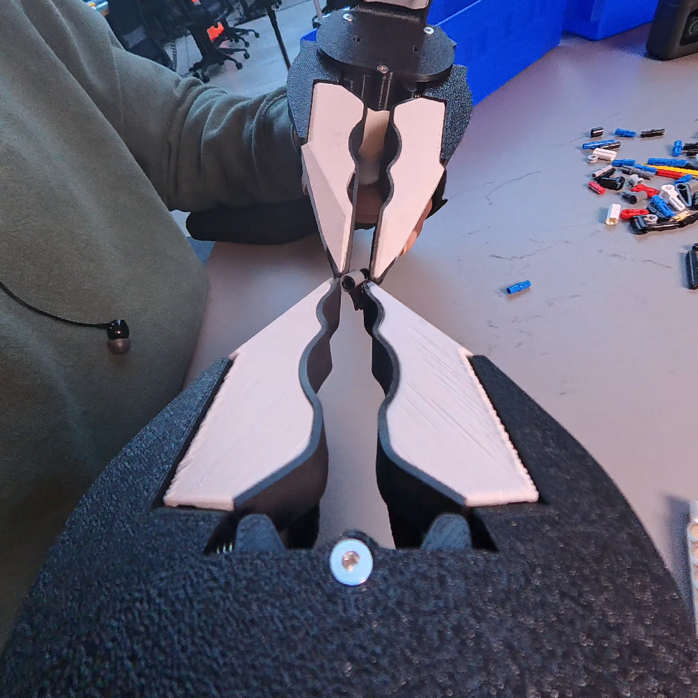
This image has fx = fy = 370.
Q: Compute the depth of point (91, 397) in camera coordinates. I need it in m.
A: 0.218 metres.
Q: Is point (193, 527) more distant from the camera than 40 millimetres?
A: Yep.
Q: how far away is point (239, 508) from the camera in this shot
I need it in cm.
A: 6.5 centimetres.
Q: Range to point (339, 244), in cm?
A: 15.1 centimetres.
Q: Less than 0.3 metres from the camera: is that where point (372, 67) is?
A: Yep.
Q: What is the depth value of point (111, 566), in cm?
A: 5.8 centimetres.
